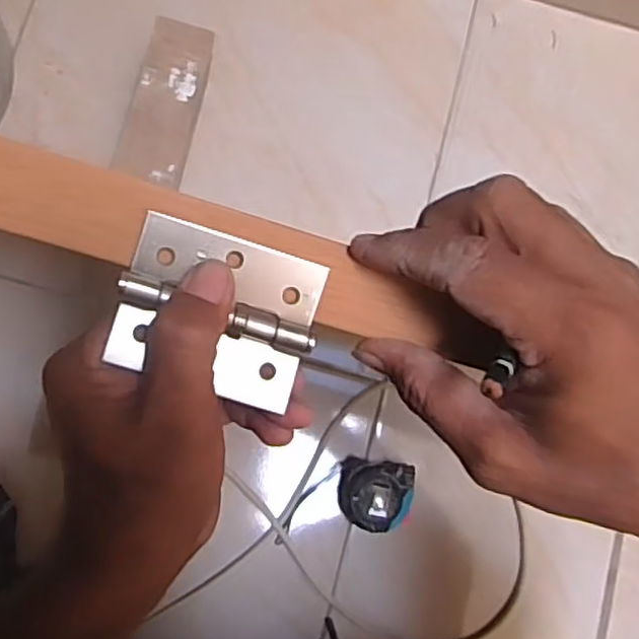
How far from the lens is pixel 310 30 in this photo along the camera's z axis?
0.790 m

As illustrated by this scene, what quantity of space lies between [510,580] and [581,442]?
22.36 inches

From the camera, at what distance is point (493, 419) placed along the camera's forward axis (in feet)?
0.827

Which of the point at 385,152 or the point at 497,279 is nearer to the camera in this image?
the point at 497,279

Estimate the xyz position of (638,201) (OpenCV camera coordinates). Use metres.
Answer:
(0.365, -0.137, 0.818)

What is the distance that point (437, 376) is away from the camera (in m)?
0.266

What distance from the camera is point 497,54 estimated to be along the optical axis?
82.6 cm

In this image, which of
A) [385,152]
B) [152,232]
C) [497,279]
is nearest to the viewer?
[497,279]

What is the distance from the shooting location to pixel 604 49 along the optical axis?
0.834 m

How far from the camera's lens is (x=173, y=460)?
24.3 centimetres

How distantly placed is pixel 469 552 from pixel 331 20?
61.8cm

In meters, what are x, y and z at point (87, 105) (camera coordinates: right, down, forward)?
(-0.261, -0.240, 0.736)

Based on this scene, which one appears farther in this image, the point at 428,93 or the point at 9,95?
the point at 428,93

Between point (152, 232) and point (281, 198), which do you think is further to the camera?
point (281, 198)

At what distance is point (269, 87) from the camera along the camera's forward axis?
2.541ft

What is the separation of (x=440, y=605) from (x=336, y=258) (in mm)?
573

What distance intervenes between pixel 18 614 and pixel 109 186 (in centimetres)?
17.4

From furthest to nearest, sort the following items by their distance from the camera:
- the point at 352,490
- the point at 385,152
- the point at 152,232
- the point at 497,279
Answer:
the point at 385,152 > the point at 352,490 > the point at 152,232 > the point at 497,279

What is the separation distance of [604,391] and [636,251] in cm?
65.4

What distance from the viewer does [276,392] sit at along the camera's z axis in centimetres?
27.1

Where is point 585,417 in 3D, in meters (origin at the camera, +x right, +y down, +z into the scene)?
(0.085, 0.032, 0.229)

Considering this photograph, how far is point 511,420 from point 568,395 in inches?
1.06

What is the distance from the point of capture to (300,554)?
2.313 feet
